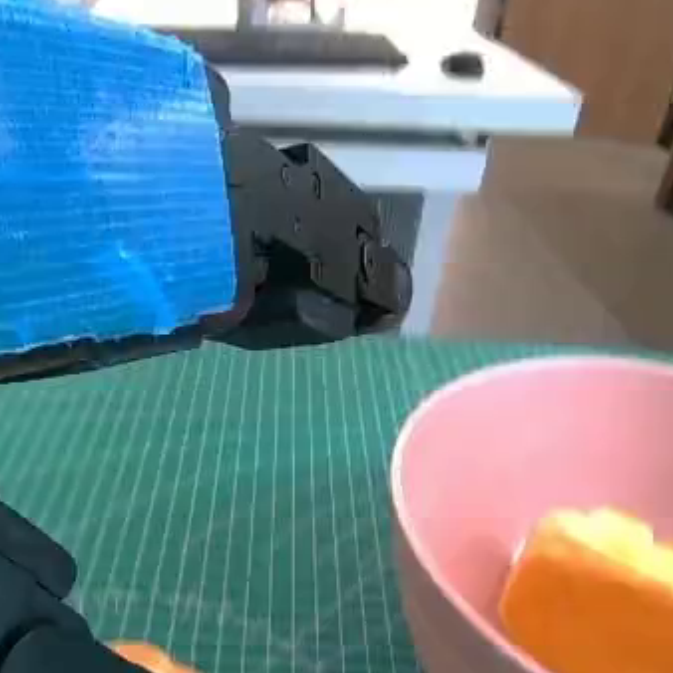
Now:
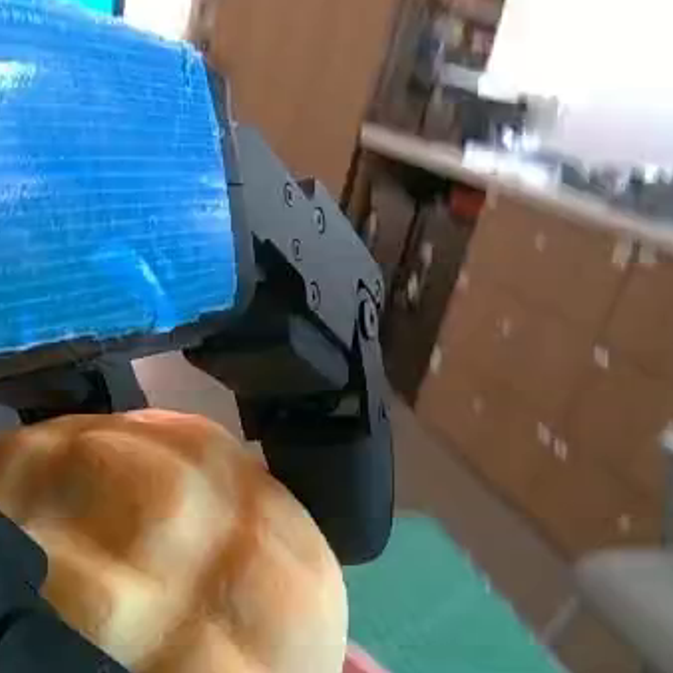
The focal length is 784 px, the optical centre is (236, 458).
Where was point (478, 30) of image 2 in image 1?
out of view
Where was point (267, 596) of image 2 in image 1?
out of view
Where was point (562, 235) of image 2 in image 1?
out of view
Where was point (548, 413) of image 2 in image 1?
out of view
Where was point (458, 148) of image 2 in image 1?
out of view
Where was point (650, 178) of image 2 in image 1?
out of view
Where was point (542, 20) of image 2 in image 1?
out of view
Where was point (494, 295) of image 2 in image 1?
out of view
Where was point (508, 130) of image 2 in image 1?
out of view
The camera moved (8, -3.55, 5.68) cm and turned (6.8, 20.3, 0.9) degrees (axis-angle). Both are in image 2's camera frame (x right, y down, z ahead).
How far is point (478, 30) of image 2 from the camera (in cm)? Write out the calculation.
Same point in image 1: out of view, so can't triangulate
Depth ≈ 288.6 cm
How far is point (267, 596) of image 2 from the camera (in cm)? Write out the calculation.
Same point in image 1: out of view, so can't triangulate
Depth ≈ 11.2 cm
